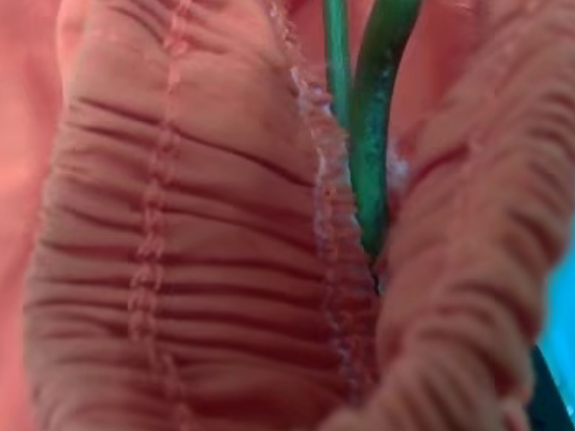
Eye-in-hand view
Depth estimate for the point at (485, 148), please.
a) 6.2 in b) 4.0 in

b

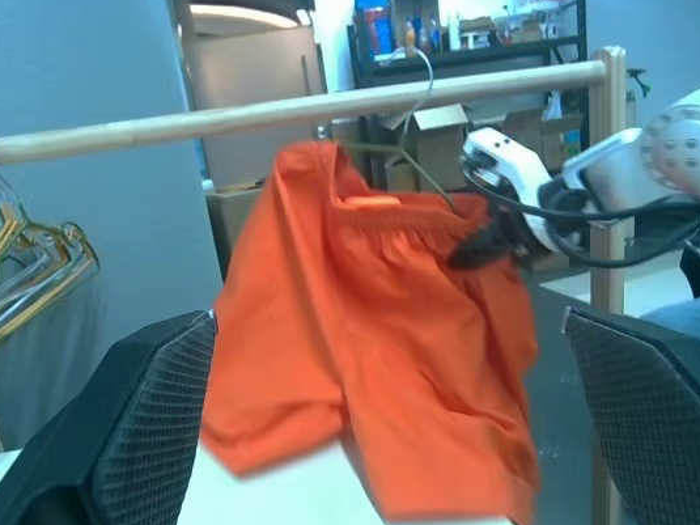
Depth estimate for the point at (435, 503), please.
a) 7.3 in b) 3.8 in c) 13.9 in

c

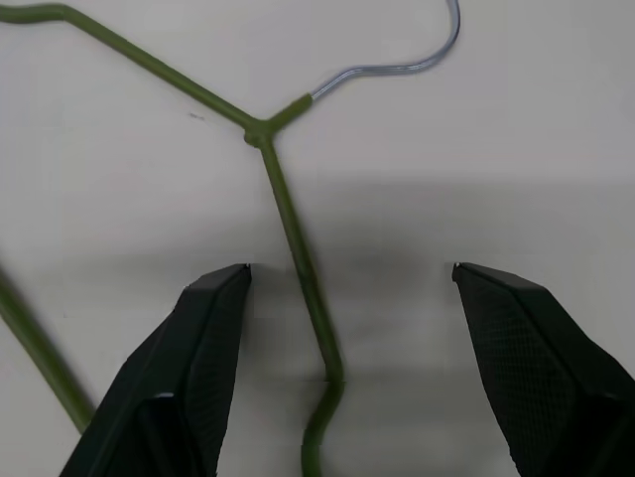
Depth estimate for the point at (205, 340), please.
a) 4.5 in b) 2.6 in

b

